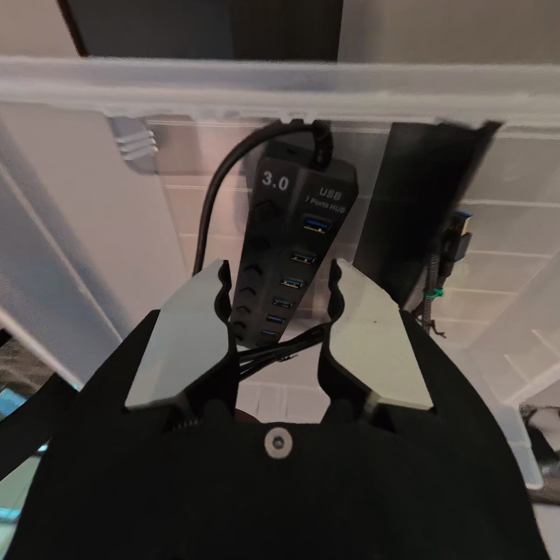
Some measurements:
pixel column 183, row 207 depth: 16 centimeters
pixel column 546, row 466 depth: 42 centimeters
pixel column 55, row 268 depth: 14 centimeters
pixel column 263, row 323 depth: 18 centimeters
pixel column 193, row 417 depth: 7 centimeters
